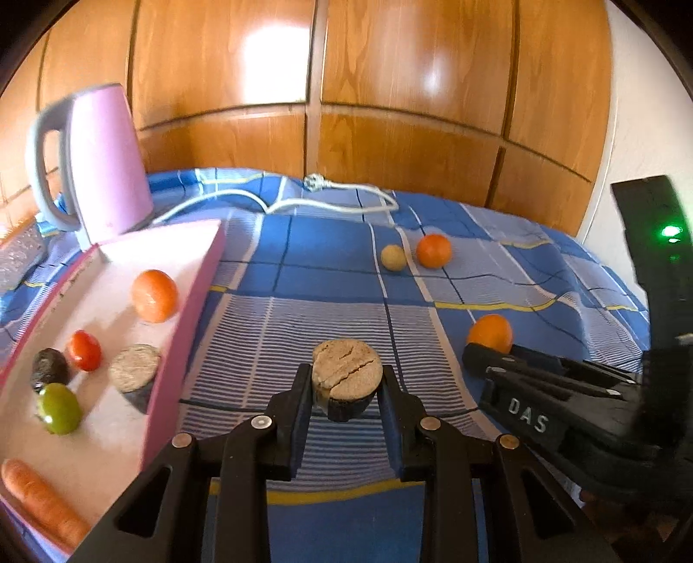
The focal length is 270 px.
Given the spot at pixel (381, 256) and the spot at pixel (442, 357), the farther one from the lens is the spot at pixel (381, 256).
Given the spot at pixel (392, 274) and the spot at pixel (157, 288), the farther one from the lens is the spot at pixel (392, 274).
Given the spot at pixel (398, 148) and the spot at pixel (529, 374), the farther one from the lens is the spot at pixel (398, 148).
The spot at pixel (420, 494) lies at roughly 10.3 centimetres from the camera.
